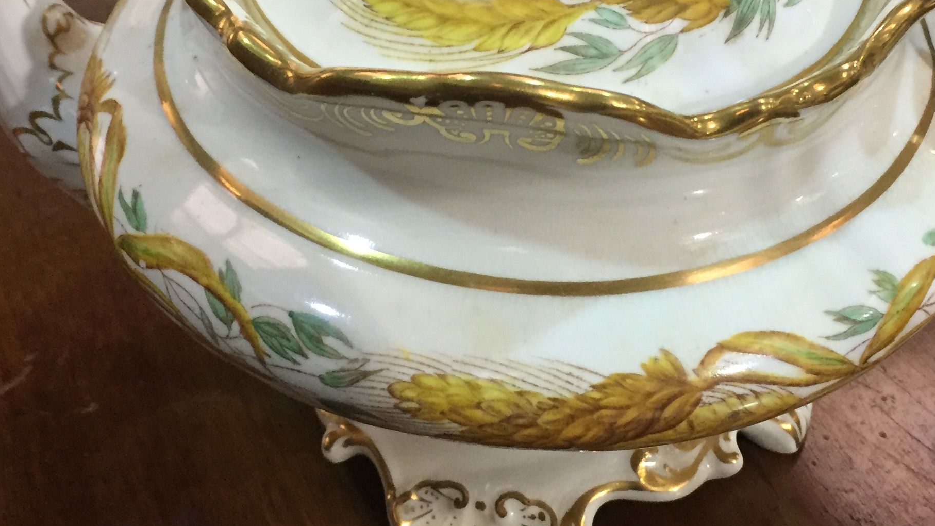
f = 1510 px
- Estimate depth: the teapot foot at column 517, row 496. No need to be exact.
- 330 mm.
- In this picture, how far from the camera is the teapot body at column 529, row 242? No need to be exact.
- 258 mm.
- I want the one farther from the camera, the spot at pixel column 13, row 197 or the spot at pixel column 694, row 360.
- The spot at pixel column 13, row 197.
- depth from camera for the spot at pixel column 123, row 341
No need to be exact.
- 367 mm.
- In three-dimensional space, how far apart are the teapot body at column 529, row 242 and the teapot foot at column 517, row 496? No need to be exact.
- 93 mm.
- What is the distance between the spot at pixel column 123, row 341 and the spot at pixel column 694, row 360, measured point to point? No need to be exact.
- 170 mm.
